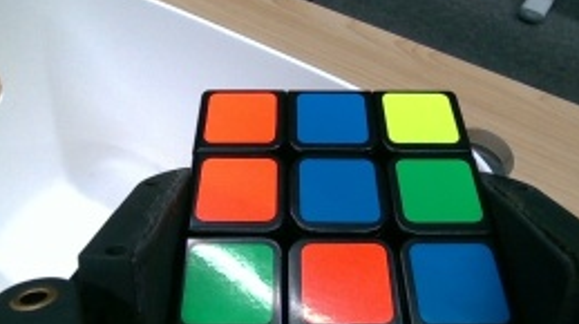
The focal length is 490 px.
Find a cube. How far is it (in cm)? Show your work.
Location: (336, 222)
Endpoints: (184, 253), (495, 253)
Apparent span = 495 - 184 = 311 px
Real span ~ 5.6 cm
Distance from the camera = focal length * real span / apparent span = 490 * 5.6 / 311 = 8.8 cm
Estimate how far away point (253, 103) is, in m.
0.11
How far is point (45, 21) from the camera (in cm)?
25.4
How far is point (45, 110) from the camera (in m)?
0.29
